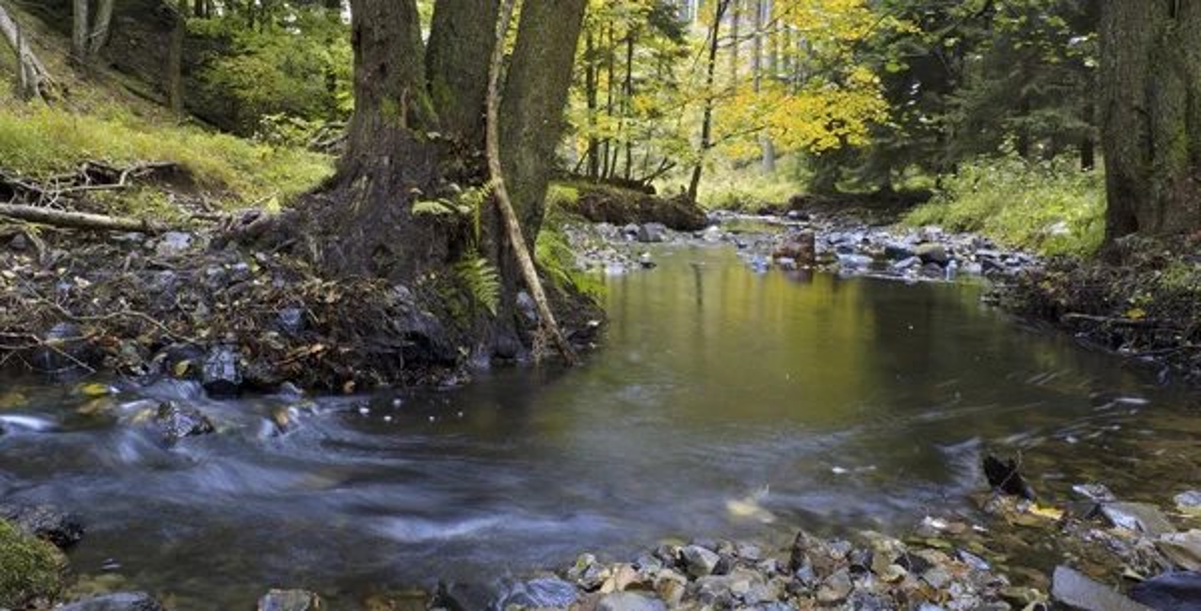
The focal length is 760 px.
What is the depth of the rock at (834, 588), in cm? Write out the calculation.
Endpoints: (819, 588), (852, 588)
Real size ≈ 12.3 cm
Size in the image = 852 - 819 = 33 px
Depth = focal length * real size / size in the image = 760 * 12.3 / 33 = 283.3 cm
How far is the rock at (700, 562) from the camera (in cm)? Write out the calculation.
Endpoints: (680, 559), (719, 559)
Real size ≈ 15.5 cm
Size in the image = 719 - 680 = 39 px
Depth = focal length * real size / size in the image = 760 * 15.5 / 39 = 302.1 cm
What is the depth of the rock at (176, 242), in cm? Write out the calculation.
Endpoints: (156, 243), (191, 243)
Real size ≈ 28.7 cm
Size in the image = 191 - 156 = 35 px
Depth = focal length * real size / size in the image = 760 * 28.7 / 35 = 623.2 cm
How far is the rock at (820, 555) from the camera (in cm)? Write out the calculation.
Endpoints: (789, 557), (844, 557)
Real size ≈ 22.3 cm
Size in the image = 844 - 789 = 55 px
Depth = focal length * real size / size in the image = 760 * 22.3 / 55 = 308.1 cm
